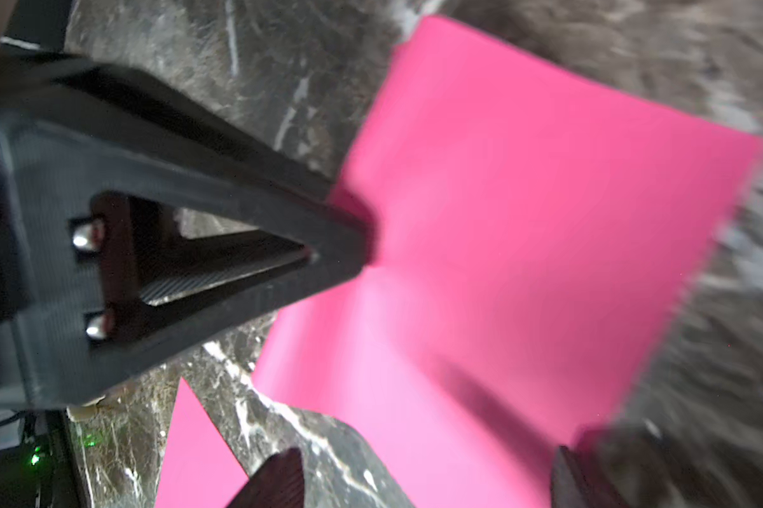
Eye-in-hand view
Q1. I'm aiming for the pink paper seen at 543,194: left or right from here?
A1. right

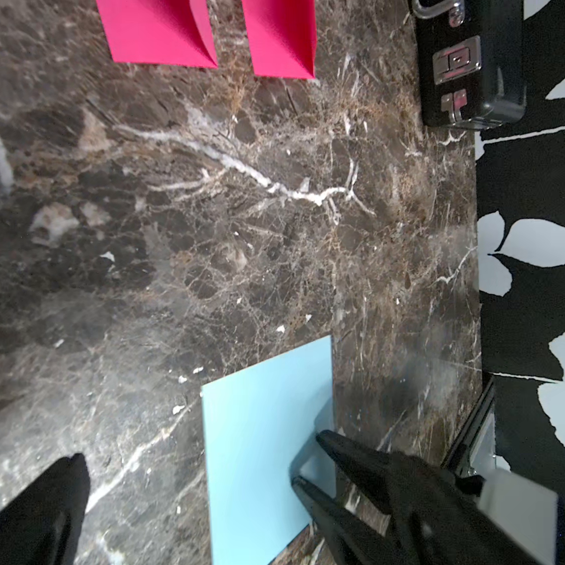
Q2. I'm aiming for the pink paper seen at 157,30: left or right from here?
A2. left

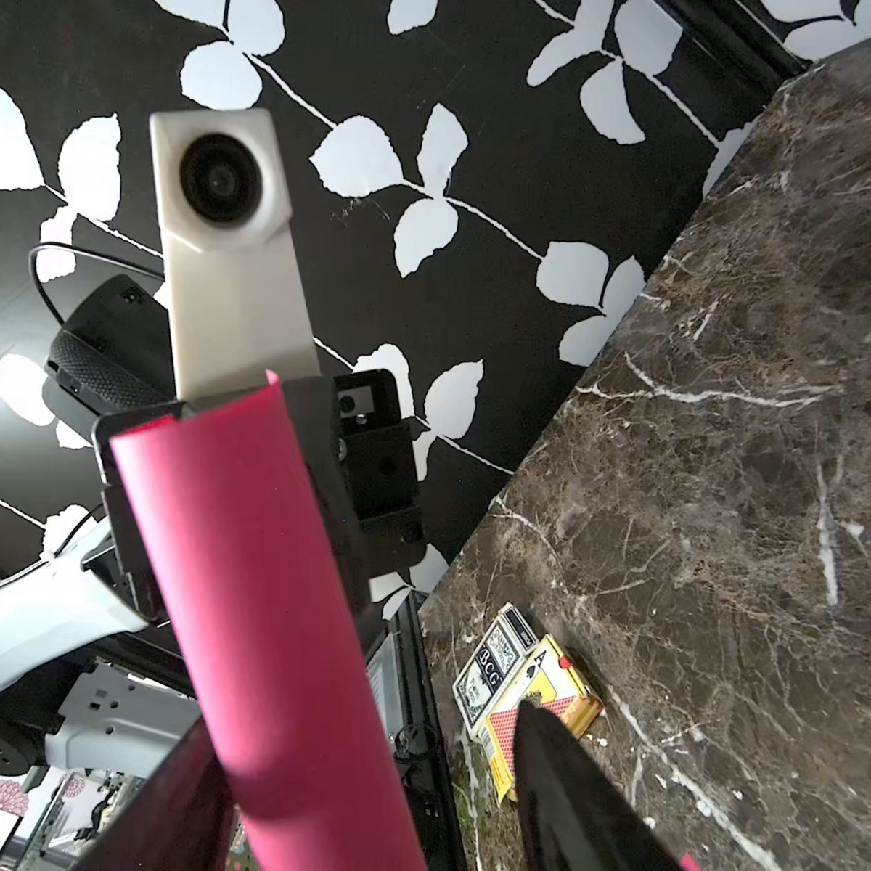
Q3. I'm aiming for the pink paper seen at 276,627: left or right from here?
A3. left

